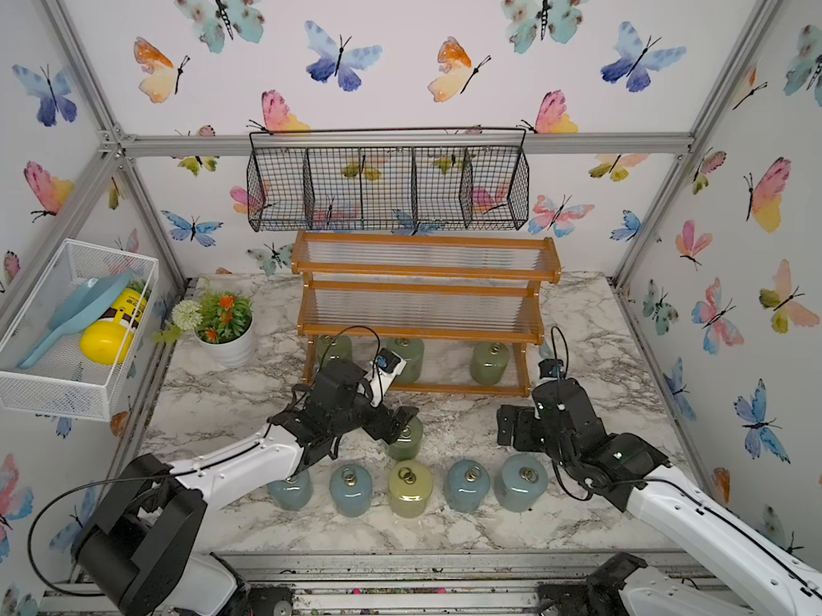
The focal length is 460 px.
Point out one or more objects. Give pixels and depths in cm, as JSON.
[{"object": "yellow canister", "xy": [410, 484], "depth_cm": 80.5}, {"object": "aluminium front rail", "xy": [446, 597], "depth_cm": 77.5}, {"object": "wooden three-tier shelf", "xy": [462, 314], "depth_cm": 116.5}]
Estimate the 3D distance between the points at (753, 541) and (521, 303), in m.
0.639
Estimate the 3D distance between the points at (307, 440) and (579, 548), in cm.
55.0
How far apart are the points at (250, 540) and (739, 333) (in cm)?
97.9
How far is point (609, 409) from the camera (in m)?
0.999
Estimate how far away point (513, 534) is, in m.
0.835
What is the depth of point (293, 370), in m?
1.060
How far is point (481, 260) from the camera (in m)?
1.227
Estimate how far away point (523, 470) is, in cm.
81.1
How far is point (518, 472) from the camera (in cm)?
81.3
